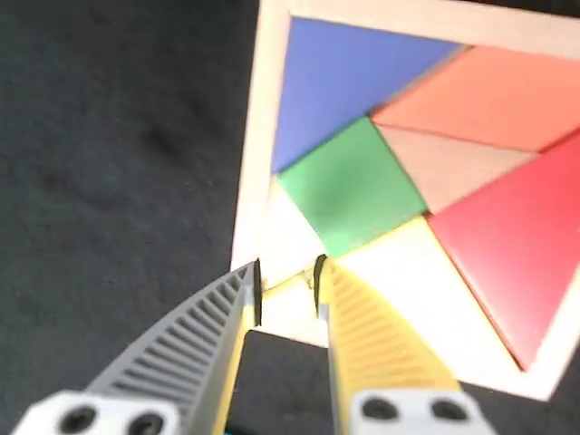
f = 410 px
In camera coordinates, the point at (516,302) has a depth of fourteen centimetres.
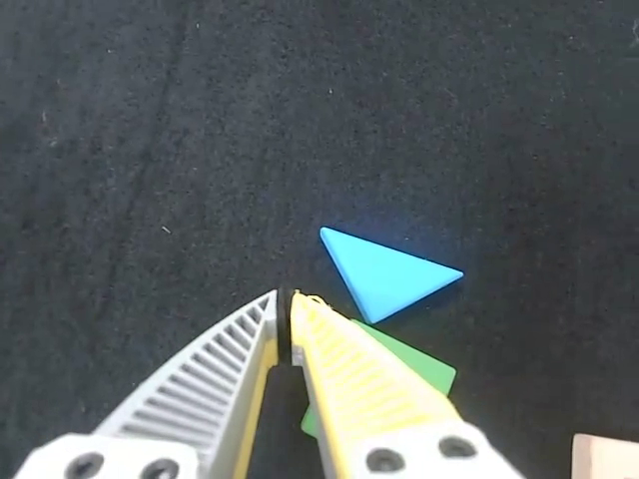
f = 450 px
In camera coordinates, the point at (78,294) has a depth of fourteen centimetres.
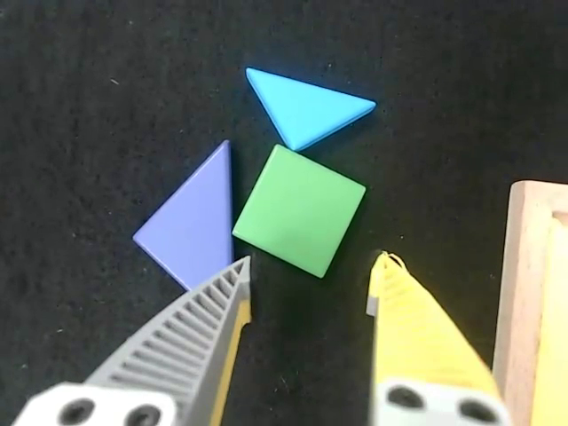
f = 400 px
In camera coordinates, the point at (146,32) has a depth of fifteen centimetres.
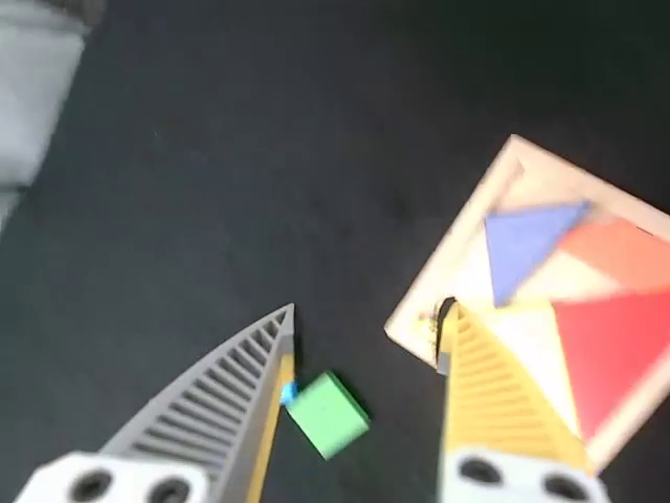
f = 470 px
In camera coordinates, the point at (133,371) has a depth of thirty-two centimetres.
